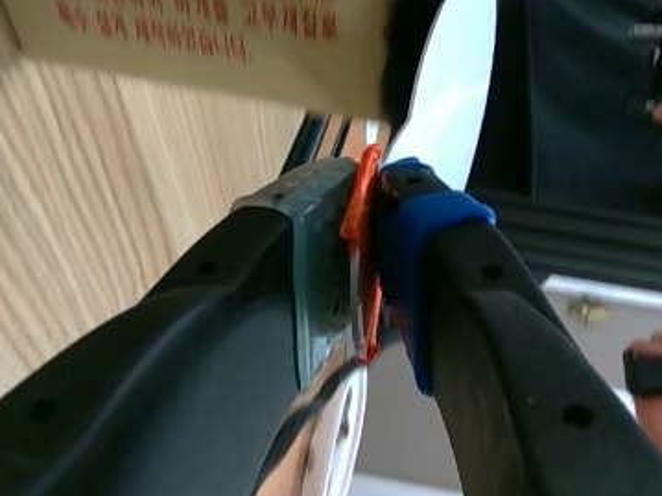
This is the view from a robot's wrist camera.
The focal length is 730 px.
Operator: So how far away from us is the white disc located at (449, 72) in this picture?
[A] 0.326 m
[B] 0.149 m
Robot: [B]
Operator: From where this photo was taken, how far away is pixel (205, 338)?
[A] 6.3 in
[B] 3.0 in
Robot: [B]
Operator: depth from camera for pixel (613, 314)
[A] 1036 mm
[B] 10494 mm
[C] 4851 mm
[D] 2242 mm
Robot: [D]
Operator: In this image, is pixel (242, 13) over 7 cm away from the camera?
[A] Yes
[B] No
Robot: [A]
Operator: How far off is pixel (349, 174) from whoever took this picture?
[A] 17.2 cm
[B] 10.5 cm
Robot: [B]
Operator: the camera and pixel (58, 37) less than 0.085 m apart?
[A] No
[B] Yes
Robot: [A]
